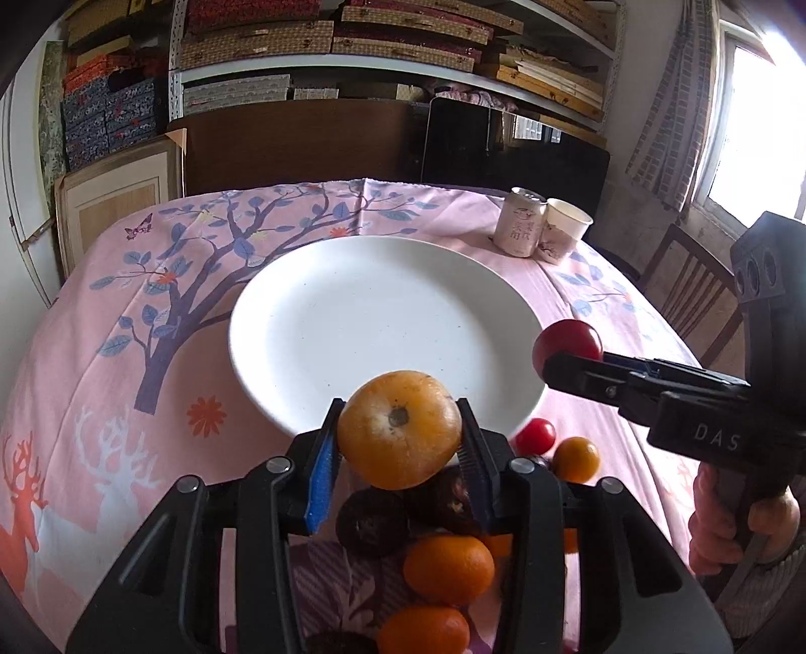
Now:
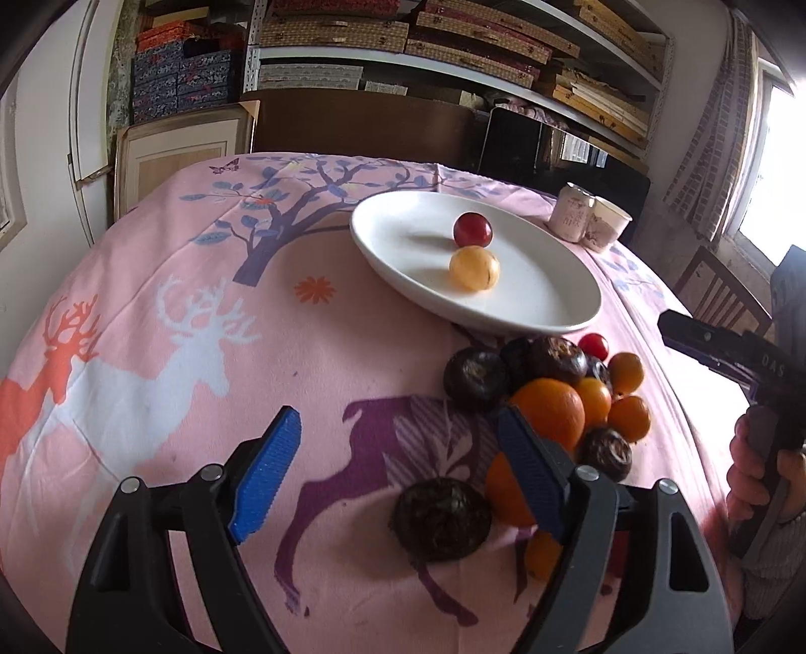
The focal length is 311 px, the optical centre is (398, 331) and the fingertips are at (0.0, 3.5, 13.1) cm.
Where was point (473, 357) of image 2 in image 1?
[364, 519]
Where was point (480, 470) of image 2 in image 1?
[383, 611]
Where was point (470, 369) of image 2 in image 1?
[362, 528]
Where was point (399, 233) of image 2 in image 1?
[298, 311]
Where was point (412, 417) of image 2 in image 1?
[311, 567]
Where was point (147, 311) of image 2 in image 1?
[72, 452]
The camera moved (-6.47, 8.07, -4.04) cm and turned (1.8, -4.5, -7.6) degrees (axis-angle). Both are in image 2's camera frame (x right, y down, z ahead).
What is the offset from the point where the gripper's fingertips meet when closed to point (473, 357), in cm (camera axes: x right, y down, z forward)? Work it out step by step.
In image 1: (364, 519)
Lens distortion: too large to triangulate
Depth by eye ≈ 18.7 cm
Right of the camera = (x - centre x) · depth / focal length = (473 - 398) · 18.7 / 311 = 4.5 cm
Down from the camera = (y - centre y) · depth / focal length = (357 - 331) · 18.7 / 311 = 1.6 cm
Offset = (right, down, depth) - fingertips = (4.5, 1.6, 18.7) - (0.0, 3.5, 13.1) = (4.5, -1.9, 5.6) cm
Is that point where the fingertips would close? no
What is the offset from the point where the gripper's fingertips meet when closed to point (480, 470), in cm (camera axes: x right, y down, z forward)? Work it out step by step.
In image 1: (383, 611)
Lens distortion: too large to triangulate
Depth by eye ≈ 15.4 cm
Right of the camera ≈ 4.5 cm
Down from the camera ≈ 7.7 cm
Offset = (right, down, depth) - fingertips = (4.5, 7.7, 15.4) - (0.0, 3.5, 13.1) = (4.5, 4.2, 2.3) cm
Is that point where the fingertips would close? no
